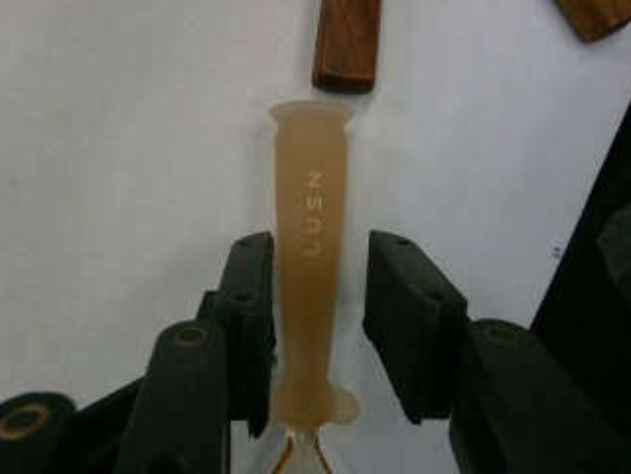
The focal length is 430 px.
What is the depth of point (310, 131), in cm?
10.3
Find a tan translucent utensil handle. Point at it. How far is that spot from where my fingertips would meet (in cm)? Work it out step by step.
Where the fingertips would meet: pixel (322, 266), depth ~ 11.4 cm
Tan translucent utensil handle: pixel (310, 168), depth ~ 10.2 cm
Forward = object depth - fingertip depth = 10.2 - 11.4 = -1.2 cm
Right of the fingertips ~ -0.4 cm
Down from the fingertips ~ -2.4 cm
Total distance = sqrt(forward**2 + right**2 + down**2) = sqrt((-1.2)**2 + (-0.4)**2 + (-2.4)**2) = 2.7 cm
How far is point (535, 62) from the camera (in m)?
0.12
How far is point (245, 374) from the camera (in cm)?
7.0
